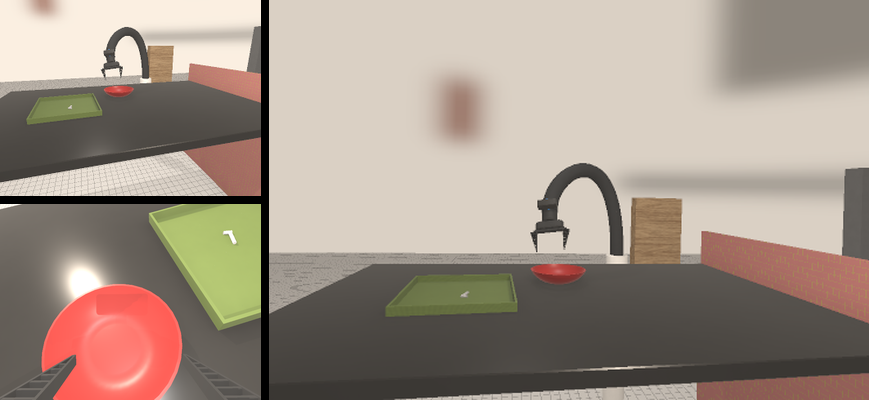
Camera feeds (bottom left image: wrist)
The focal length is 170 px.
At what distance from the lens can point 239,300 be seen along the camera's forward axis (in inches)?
9.36

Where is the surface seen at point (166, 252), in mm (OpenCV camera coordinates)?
(70, -95, 318)

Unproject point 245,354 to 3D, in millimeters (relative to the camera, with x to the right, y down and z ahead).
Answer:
(139, 63, 200)

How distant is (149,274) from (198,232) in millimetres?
147

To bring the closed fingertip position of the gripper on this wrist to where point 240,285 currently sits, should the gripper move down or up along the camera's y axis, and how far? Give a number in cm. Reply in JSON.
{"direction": "up", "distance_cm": 7.1}

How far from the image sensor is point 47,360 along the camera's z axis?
0.192 m

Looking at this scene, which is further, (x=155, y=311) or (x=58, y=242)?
(x=58, y=242)

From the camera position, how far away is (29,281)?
32.1 cm

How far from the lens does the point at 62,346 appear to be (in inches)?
8.46

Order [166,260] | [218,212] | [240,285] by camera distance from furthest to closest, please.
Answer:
[218,212], [166,260], [240,285]

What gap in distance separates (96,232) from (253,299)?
33.5 centimetres

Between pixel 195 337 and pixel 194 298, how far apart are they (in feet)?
0.202

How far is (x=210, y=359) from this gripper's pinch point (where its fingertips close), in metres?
0.125

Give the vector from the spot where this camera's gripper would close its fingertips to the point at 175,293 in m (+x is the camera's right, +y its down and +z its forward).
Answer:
(0.073, -0.058, 0.133)

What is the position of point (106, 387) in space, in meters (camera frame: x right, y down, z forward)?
(-0.028, 0.100, 0.192)

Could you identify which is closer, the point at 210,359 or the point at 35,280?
the point at 210,359

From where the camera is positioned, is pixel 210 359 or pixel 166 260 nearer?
pixel 210 359

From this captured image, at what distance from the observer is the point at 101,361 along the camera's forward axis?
0.698 ft

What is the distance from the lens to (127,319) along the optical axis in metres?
0.242

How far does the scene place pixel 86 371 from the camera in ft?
0.680

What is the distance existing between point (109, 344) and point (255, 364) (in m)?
0.177

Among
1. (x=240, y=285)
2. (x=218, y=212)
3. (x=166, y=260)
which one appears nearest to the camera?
(x=240, y=285)

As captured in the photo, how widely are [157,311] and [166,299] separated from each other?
0.046m

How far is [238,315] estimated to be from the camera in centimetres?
20.6

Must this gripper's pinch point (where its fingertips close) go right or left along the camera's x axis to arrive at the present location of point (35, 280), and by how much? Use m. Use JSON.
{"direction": "left", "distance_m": 0.183}

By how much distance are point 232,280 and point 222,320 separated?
0.090 meters

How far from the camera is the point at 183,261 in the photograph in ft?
0.889
